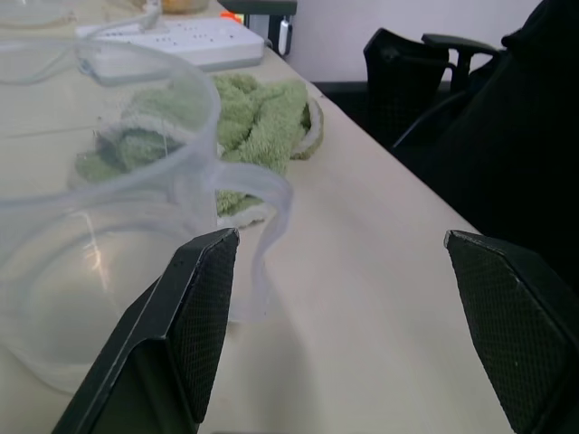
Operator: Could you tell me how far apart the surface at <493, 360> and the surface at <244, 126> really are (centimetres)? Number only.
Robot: 19.7
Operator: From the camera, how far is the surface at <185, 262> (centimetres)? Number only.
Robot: 7.2
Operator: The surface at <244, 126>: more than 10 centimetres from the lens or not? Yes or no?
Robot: yes
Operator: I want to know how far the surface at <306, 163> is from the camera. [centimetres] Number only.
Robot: 27.4
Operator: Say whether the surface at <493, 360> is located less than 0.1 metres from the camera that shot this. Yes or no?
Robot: yes
